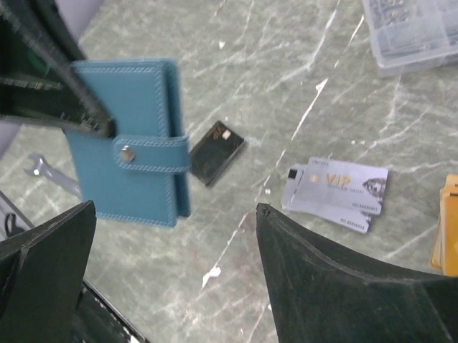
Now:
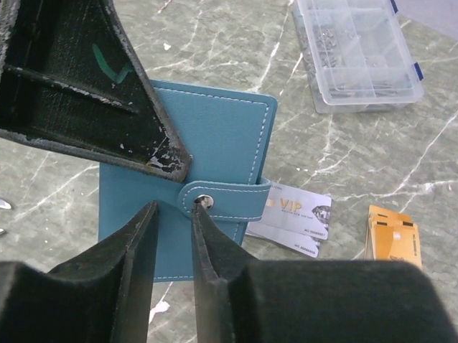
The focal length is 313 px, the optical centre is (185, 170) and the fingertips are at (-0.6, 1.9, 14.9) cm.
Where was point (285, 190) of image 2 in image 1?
[332, 165]
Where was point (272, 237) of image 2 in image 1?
[316, 212]
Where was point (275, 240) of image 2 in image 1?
[320, 215]
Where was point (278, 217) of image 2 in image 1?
[324, 193]
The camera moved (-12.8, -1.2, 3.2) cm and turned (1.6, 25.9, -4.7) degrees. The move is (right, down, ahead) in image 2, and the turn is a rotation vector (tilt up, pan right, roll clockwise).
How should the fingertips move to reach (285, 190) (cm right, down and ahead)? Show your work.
Match in image 1: (332, 165)
Lens distortion: small
Without the rotation = (332, 165) rotated by (-1.6, -25.9, 4.7) degrees = (181, 179)
Disparity in x = 181 - 285 = -104 px
Pixels from centre = 181 - 185 = -4 px
Depth = (focal length · move right - pixels from centre · move ahead) / disparity = (313 · (-12.8) - (-4) · 3.2) / (-104) = (-4006.4 - (-12.8)) / (-104) = -3993.6 / (-104) = 38.4 cm
Right of the camera = (x - centre x) · depth / focal length = (285 - 185) · 38.4 / 313 = 12.3 cm
Down from the camera = (y - centre y) · depth / focal length = (190 - 170) · 38.4 / 313 = 2.5 cm
Offset = (right, down, depth) - fingertips = (12.3, 2.5, 38.4) - (-0.6, 1.9, 14.9) = (12.9, 0.6, 23.5) cm
Between the fingers? no
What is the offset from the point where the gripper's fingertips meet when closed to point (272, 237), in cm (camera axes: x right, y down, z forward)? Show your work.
Match in image 1: (316, 212)
Lens distortion: small
Without the rotation = (316, 212) rotated by (-1.6, -25.9, 4.7) degrees = (164, 222)
Disparity in x = 164 - 272 = -108 px
Pixels from centre = 164 - 185 = -21 px
Depth = (focal length · move right - pixels from centre · move ahead) / disparity = (313 · (-12.8) - (-21) · 3.2) / (-108) = (-4006.4 - (-67.2)) / (-108) = -3939.2 / (-108) = 36.5 cm
Right of the camera = (x - centre x) · depth / focal length = (272 - 185) · 36.5 / 313 = 10.1 cm
Down from the camera = (y - centre y) · depth / focal length = (237 - 170) · 36.5 / 313 = 7.8 cm
Offset = (right, down, depth) - fingertips = (10.1, 7.8, 36.5) - (-0.6, 1.9, 14.9) = (10.7, 5.9, 21.6) cm
Between the fingers? no
